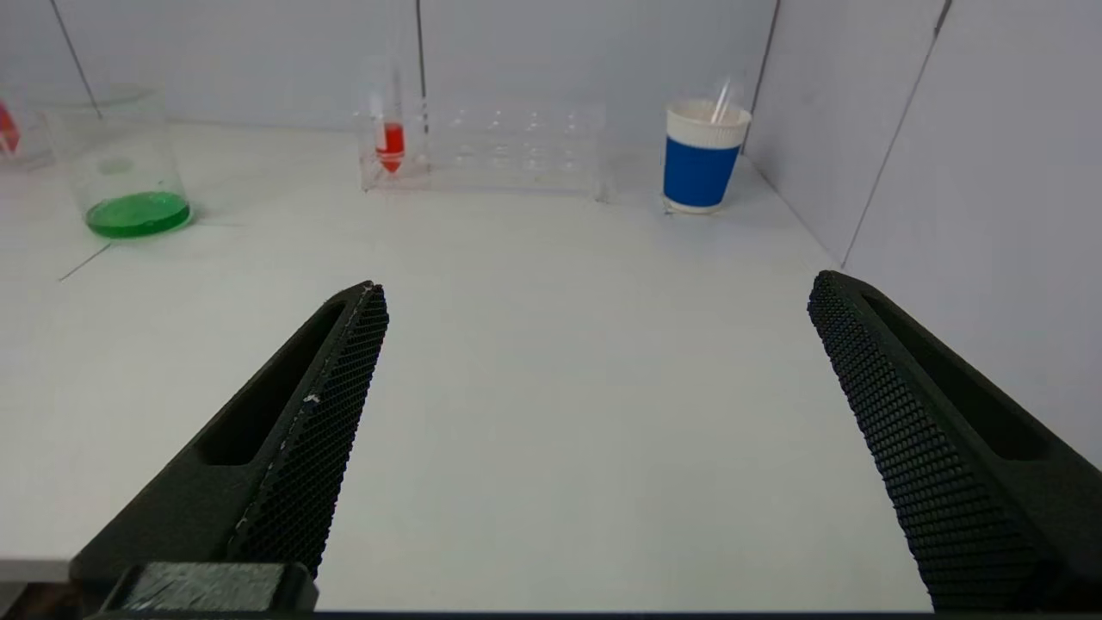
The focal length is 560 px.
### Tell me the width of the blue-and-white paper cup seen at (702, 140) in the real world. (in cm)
About 6.4 cm, judging by the image.

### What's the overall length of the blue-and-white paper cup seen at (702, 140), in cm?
About 11.0 cm, I think.

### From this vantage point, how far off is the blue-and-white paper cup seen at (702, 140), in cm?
Estimated at 49.6 cm.

